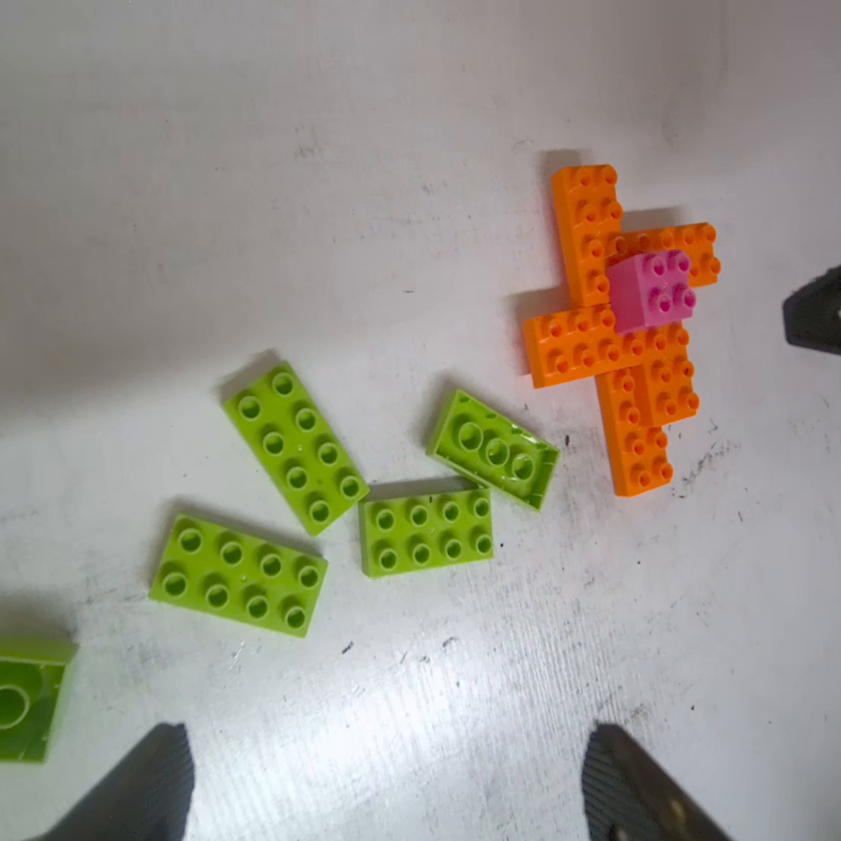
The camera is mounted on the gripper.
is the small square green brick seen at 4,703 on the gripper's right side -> no
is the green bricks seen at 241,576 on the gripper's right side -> no
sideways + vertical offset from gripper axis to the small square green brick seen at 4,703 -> 0.125 m to the left, 0.053 m down
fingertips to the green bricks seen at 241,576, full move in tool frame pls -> 0.058 m to the left, 0.042 m down, 0.099 m forward
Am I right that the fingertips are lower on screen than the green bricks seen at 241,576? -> yes
